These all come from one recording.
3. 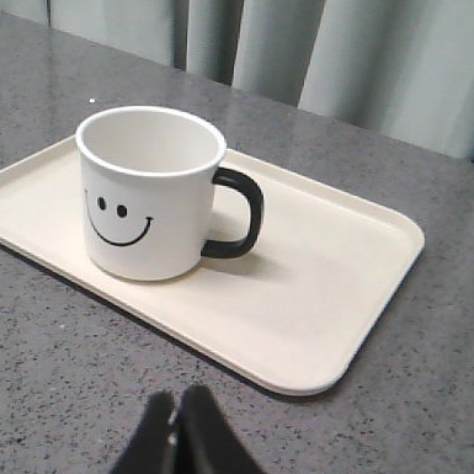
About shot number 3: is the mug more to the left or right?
left

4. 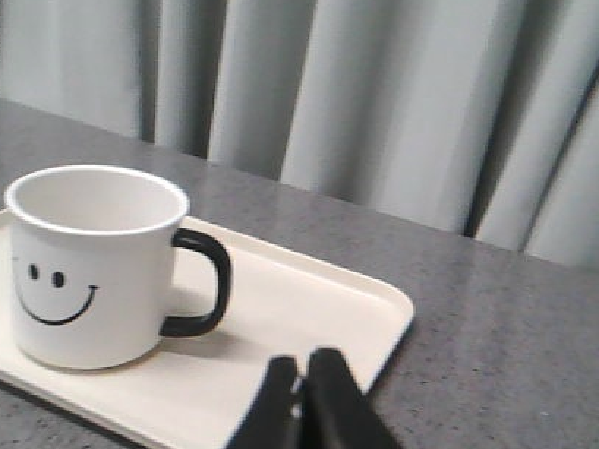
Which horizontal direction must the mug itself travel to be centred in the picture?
right

